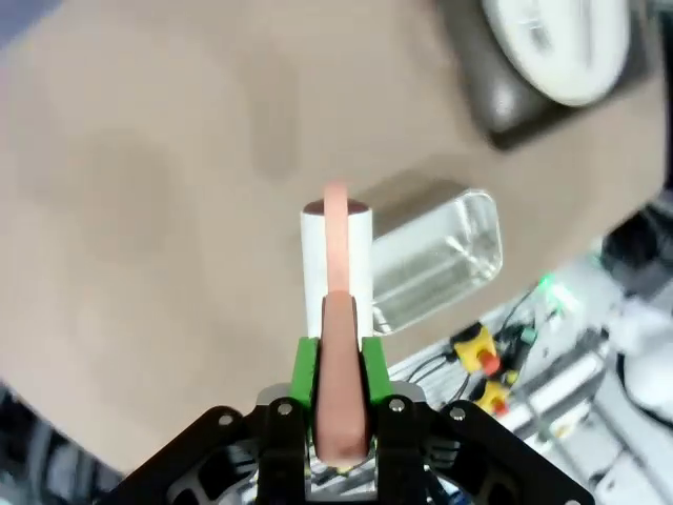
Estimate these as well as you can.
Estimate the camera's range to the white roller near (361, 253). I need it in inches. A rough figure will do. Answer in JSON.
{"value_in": 9}
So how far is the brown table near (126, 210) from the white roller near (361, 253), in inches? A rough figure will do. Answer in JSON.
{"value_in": 10}
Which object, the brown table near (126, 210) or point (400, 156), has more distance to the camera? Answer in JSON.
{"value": "point (400, 156)"}
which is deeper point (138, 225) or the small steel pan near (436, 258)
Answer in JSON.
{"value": "small steel pan near (436, 258)"}
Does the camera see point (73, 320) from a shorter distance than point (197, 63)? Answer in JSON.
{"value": false}
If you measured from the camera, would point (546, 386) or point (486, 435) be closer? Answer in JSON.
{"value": "point (486, 435)"}
